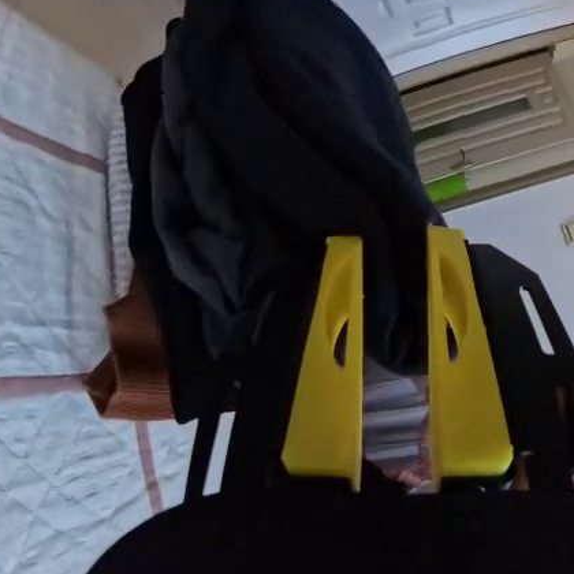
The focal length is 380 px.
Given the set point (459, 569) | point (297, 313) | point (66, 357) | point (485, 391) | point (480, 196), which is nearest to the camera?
point (459, 569)

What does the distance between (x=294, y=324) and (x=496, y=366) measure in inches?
1.84

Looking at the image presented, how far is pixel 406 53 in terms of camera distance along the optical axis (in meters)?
1.713

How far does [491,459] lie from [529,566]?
0.073 feet

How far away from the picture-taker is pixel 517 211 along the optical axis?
1433mm

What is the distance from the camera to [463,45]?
1.639 meters

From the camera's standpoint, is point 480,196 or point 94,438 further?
point 480,196

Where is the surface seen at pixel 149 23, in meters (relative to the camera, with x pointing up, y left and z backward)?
(0.972, 0.590, -1.245)

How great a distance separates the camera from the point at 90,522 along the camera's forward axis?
0.670ft

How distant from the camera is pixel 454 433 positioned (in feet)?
0.212

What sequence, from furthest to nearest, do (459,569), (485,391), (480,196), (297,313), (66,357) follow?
(480,196) > (66,357) > (297,313) > (485,391) > (459,569)

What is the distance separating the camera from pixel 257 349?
0.288ft

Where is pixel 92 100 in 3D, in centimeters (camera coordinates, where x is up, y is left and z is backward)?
(13.6, 16.0, -26.4)

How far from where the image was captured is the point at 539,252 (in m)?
1.368

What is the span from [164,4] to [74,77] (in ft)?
4.931

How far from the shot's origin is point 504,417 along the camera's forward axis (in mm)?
64

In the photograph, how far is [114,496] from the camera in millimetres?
226

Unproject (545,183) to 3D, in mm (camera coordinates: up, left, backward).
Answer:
(437, -1112, -1362)

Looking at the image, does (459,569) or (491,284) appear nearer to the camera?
(459,569)

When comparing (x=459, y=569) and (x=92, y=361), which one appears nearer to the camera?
(x=459, y=569)

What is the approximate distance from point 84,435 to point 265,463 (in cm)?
21.0

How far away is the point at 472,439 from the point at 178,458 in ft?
0.842
